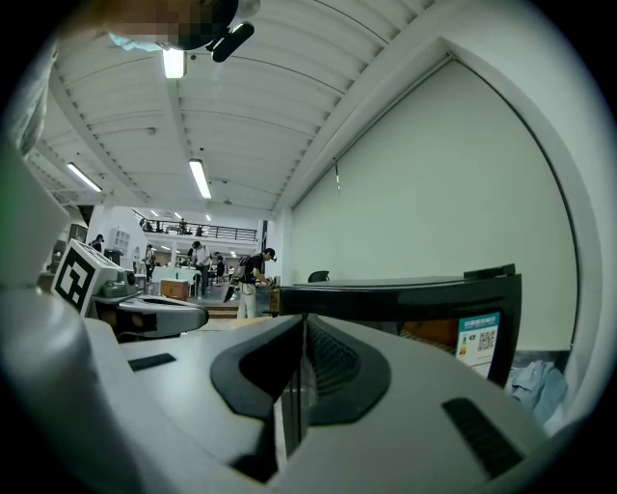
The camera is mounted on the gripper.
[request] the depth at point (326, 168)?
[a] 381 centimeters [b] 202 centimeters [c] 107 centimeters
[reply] [b] 202 centimeters
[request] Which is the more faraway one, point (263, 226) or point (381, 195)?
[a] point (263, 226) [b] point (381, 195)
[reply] [a] point (263, 226)
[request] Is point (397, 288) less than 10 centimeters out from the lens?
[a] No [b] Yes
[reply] [a] No
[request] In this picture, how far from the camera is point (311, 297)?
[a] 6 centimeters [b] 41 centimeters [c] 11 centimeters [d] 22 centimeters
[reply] [d] 22 centimeters
